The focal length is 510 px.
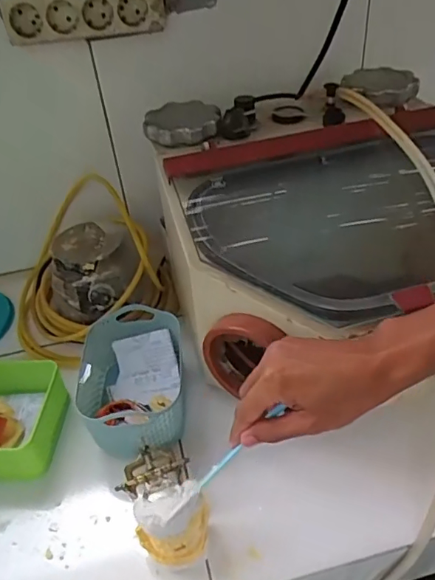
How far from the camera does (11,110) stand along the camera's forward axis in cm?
90.2

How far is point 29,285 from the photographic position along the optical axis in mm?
815

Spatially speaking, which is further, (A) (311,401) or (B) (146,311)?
(B) (146,311)

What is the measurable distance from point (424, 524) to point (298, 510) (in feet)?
0.40

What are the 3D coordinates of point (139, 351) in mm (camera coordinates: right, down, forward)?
(-101, 81, 667)

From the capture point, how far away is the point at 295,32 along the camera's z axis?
83.0cm

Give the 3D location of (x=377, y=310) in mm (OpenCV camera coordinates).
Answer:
(149, 19, 480)

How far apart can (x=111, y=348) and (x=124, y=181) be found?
29.1cm

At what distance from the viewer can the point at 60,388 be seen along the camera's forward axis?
0.62 meters

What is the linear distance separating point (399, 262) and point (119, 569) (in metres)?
0.54

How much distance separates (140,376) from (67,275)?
180 millimetres

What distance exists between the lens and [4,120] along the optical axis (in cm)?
91.1

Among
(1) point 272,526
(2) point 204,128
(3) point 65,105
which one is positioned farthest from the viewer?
(3) point 65,105

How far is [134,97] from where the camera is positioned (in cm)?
87.7

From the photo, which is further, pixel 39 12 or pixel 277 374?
pixel 39 12

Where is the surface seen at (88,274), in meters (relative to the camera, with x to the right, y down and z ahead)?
(-0.180, -0.022, 0.715)

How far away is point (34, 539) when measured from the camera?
52.0cm

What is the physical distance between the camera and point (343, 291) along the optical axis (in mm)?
774

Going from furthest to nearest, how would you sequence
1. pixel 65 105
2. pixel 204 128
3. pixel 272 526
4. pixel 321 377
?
1. pixel 65 105
2. pixel 204 128
3. pixel 272 526
4. pixel 321 377

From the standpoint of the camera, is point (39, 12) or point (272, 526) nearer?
point (272, 526)

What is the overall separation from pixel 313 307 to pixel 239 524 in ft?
0.77

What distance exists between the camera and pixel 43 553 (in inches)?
20.03

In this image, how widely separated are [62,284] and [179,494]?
0.37m
